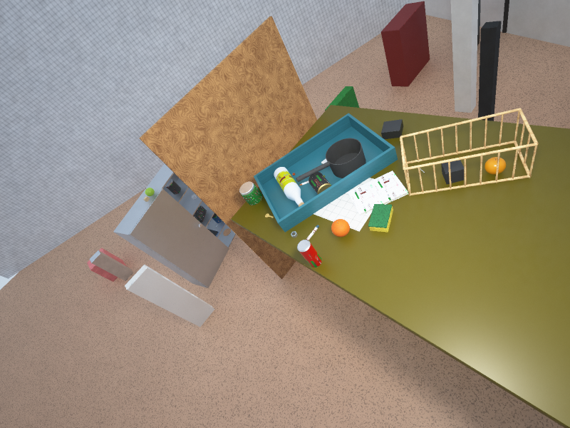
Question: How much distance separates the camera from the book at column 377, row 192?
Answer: 1.26 meters

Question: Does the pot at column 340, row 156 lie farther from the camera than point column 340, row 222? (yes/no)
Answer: Yes

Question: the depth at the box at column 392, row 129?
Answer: 1.40 meters

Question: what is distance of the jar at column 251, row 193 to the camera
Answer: 1.51 meters

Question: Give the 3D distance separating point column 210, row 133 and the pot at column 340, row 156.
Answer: 0.68 meters

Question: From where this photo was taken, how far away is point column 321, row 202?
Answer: 1.33 meters

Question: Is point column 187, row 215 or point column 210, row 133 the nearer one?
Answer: Point column 210, row 133

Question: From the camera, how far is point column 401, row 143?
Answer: 1.16 meters

